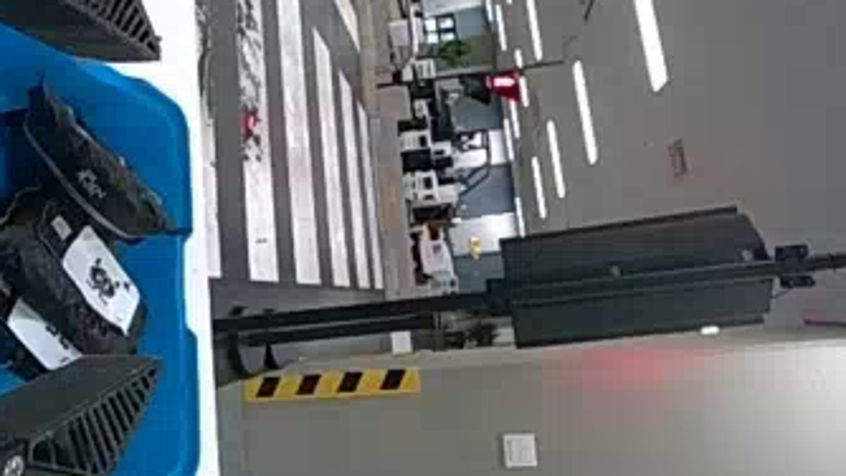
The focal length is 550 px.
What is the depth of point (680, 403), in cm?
210.1
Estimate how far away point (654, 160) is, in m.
4.601
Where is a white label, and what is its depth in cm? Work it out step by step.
Location: (105, 284)
Endpoints: (74, 242), (130, 320)
Apparent size = √((130 - 74)² + (320 - 242)²) = 96 px
Physical size ≈ 6.7 cm
Depth = focal length × physical size / apparent size = 550 × 6.7 / 96 = 38.4 cm
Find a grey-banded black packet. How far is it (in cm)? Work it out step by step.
Location: (94, 175)
Endpoints: (26, 111), (148, 236)
Apparent size = √((148 - 26)² + (236 - 111)²) = 175 px
Physical size ≈ 11.7 cm
Depth = focal length × physical size / apparent size = 550 × 11.7 / 175 = 36.8 cm
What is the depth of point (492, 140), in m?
9.057
